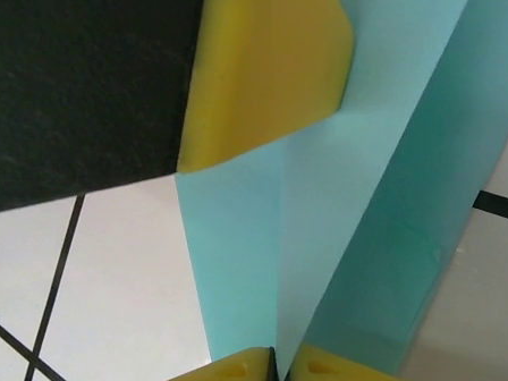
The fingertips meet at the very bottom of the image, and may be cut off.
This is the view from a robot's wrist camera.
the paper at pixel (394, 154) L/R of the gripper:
Right.
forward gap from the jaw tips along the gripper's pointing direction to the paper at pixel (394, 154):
2.9cm.
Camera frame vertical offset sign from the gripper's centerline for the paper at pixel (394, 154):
Up.
